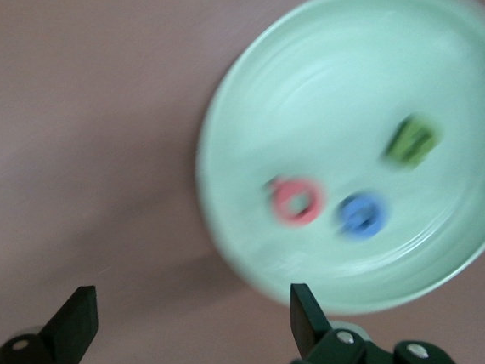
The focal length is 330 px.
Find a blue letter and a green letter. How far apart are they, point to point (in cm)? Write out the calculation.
Blue letter: pixel (362, 213), depth ≈ 22.2 cm
Green letter: pixel (410, 141), depth ≈ 21.3 cm
Difference in the image plane ≈ 5.6 cm
Depth difference = 22.2 − 21.3 = 0.9 cm
Distance = √(difference in the image plane² + depth difference²) = √(5.6² + 0.9²) = 5.7 cm
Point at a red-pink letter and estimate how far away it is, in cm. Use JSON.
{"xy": [297, 201], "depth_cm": 22.0}
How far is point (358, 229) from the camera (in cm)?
22.4
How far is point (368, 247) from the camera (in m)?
0.230
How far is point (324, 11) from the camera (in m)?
0.183
